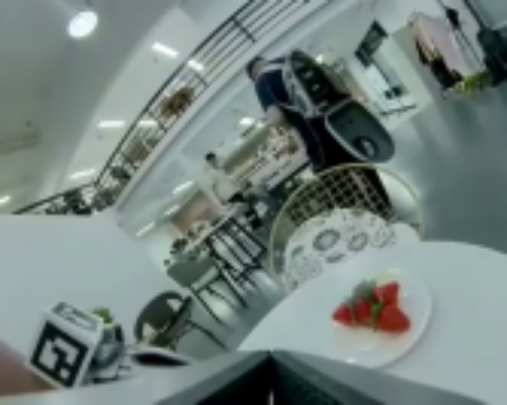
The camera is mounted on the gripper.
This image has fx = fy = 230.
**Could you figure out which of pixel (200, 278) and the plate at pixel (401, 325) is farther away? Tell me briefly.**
Pixel (200, 278) is deeper.

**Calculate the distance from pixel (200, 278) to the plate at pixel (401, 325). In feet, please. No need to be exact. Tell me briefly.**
That's roughly 7 feet.

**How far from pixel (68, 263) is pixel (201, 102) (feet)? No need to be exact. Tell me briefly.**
My estimate is 12 feet.

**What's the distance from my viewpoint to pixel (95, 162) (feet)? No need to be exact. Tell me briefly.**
19 feet or so.

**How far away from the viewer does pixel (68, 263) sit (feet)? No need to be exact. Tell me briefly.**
I'd estimate 9 feet.

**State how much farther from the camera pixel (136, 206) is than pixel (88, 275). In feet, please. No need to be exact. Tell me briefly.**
About 9 feet.

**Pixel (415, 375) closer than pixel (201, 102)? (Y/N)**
Y

